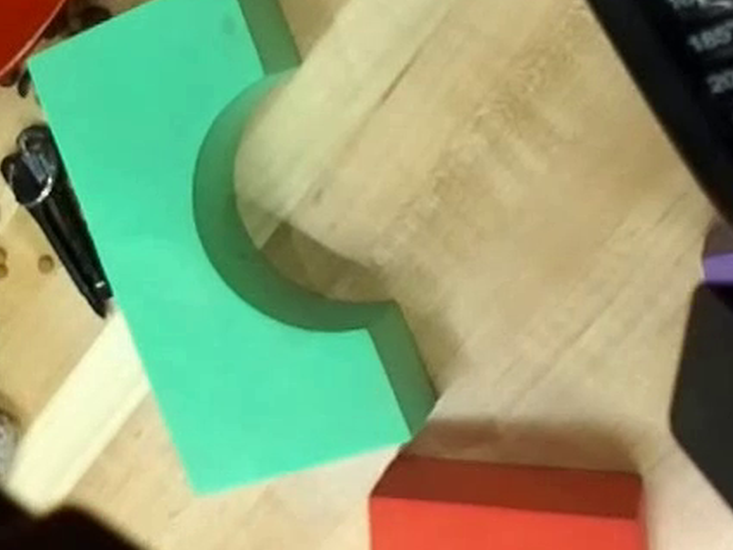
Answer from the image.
**I'm wondering how far point x=640, y=383 is from point x=26, y=373. (Unit: centimeters) Roughly is fine.**
21 centimeters

**Compute the depth of point x=580, y=192 in camera coordinates. (Unit: centimeters) Roughly is fine.**
40 centimeters

**What distance is point x=26, y=373 from the camera at in centimeters? Roughly is fine.**
46 centimeters

**Point x=19, y=216 is how far from the camera in centimeters? Roughly is fine.**
45 centimeters

**In this picture, how far from the camera is point x=640, y=383 in centimeters? Roughly is fine.**
41 centimeters

**Estimate the distance between the camera and point x=366, y=318. (Unit: centimeters) Roughly is fine.**
41 centimeters

